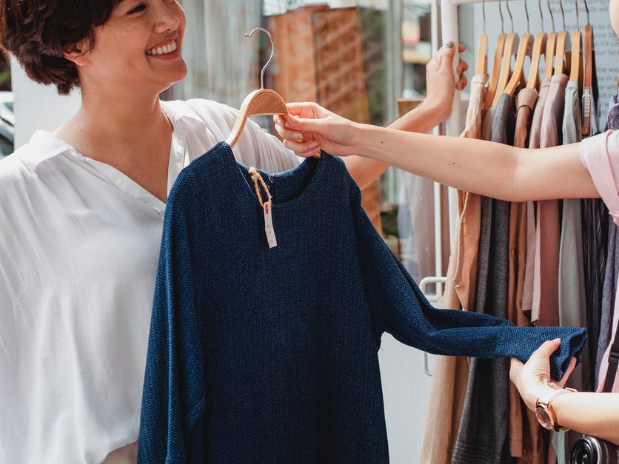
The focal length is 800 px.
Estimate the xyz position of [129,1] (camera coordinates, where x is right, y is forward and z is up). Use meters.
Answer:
(-0.32, 1.43, 0.40)

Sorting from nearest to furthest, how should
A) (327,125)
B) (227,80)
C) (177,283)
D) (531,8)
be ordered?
(177,283) → (327,125) → (531,8) → (227,80)

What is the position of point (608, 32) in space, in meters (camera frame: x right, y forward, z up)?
(0.94, 2.49, 0.63)

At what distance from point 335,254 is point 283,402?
0.29m

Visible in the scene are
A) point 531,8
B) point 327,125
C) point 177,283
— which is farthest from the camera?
point 531,8

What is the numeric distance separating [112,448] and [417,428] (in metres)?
1.37

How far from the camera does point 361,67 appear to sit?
3.10 meters

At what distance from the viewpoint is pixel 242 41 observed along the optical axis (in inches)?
115

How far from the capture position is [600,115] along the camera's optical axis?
251 centimetres

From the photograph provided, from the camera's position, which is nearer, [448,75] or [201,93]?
[448,75]

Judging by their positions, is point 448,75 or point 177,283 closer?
point 177,283

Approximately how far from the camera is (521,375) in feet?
4.61

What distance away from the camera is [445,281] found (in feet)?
6.59

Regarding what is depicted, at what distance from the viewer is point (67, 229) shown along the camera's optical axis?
1423 mm

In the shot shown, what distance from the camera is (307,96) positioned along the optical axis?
9.76 ft

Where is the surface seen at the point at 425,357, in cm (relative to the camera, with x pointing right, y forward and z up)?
(34, 232, -36)

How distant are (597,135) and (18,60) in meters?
1.09

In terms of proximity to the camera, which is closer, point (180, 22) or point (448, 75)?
point (180, 22)

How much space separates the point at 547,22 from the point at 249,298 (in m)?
1.58

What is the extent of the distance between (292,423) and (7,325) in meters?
0.54

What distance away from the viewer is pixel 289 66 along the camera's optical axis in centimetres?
295

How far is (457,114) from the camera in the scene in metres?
1.90

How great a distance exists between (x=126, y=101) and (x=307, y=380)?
0.62m
